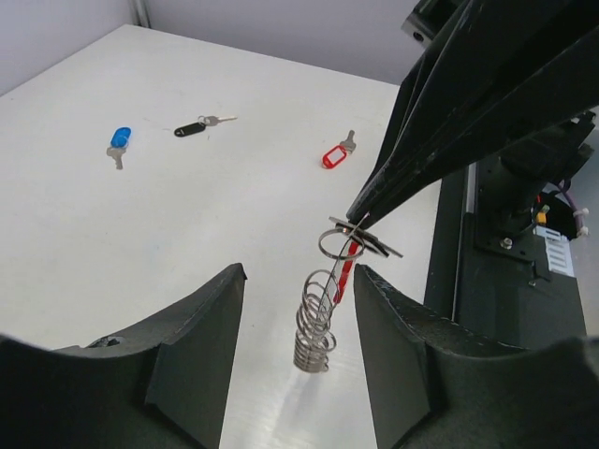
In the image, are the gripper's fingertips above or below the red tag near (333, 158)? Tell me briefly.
In the image, the gripper's fingertips are below the red tag near (333, 158).
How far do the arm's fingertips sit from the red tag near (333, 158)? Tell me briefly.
The red tag near (333, 158) sits 39.8 cm from the gripper's fingertips.
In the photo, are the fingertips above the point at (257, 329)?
Yes.
